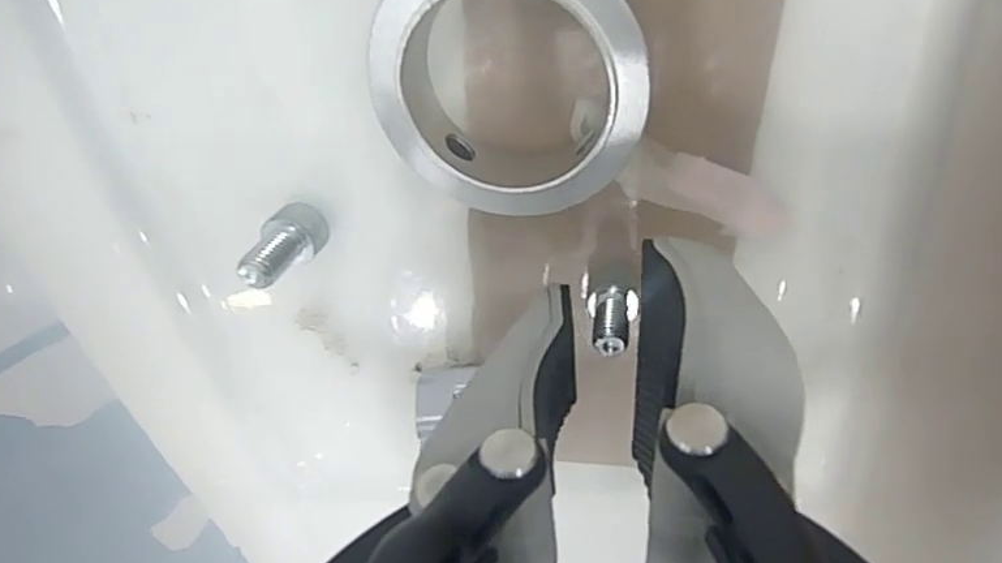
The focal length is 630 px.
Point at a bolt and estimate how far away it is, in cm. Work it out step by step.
Location: (284, 245)
Endpoints: (243, 285), (318, 210)
Span in the image = sqrt((318 - 243)^2 + (285 - 210)^2) = 106 px
Actual span: about 2.3 cm
Depth = focal length * actual span / span in the image = 630 * 2.3 / 106 = 13.7 cm
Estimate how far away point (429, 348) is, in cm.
16.2
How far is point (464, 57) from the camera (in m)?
0.12
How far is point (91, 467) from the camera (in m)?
0.19
